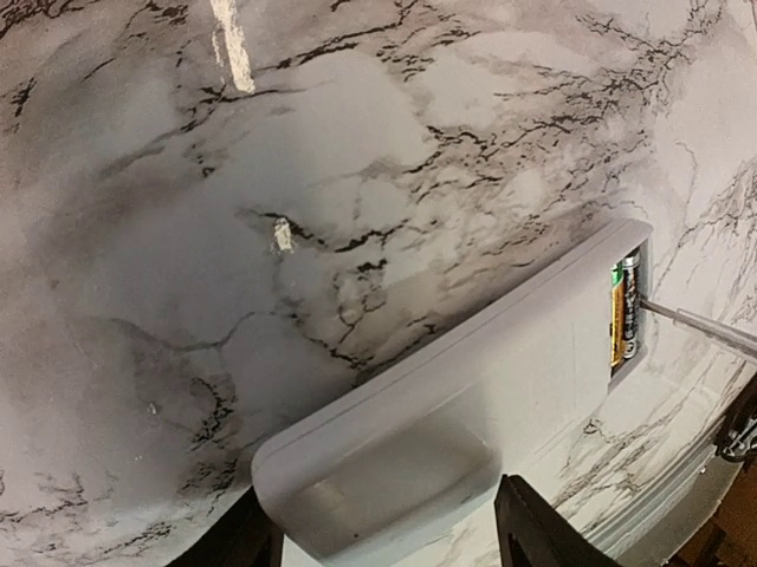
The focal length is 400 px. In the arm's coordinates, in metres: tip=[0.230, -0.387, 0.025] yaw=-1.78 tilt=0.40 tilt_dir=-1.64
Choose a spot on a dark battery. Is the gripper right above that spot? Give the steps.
Dark battery: pixel (632, 300)
Spot straight below the gripper: (390, 499)
Gap right in the picture: about 0.085 m
Gap up in the picture: about 0.037 m
Picture right, in the arm's axes = (cos(yaw), sin(yaw)) = (cos(-1.78), sin(-1.78)) = (-0.208, -0.978)
Picture up, in the arm's axes = (-sin(yaw), cos(yaw)) = (0.978, -0.208)
Move = gap right * picture right + gap up * picture up = 0.085 * (-0.208, -0.978) + 0.037 * (0.978, -0.208) = (0.019, -0.091) m
Target = tip + move = (0.230, -0.387) + (0.019, -0.091) = (0.249, -0.478) m
Length of the move = sqrt(0.019^2 + (-0.091)^2) = 0.093 m
Lined up (within 0.02 m)? 0.093 >= 0.02, so no
